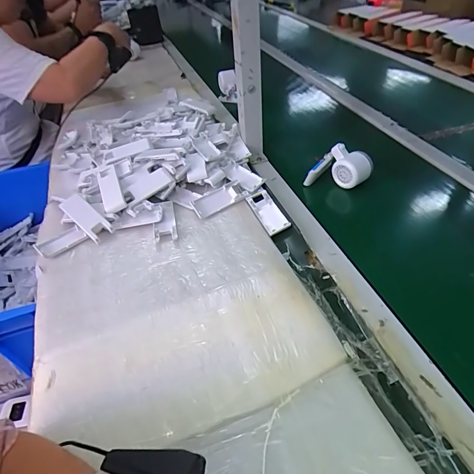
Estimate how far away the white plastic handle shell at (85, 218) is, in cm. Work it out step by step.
Edges: (72, 194), (112, 232)
Physical size ≈ 9.3 cm
Size in pixels = √((112 − 72)² + (232 − 194)²) = 55 px
Focal length ≈ 350 px
Depth = focal length × physical size / size in pixels = 350 × 9.3 / 55 = 59.2 cm
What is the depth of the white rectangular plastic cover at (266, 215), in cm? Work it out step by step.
Edges: (256, 193), (281, 231)
Physical size ≈ 8.0 cm
Size in pixels = √((281 − 256)² + (231 − 193)²) = 45 px
Depth = focal length × physical size / size in pixels = 350 × 8.0 / 45 = 62.2 cm
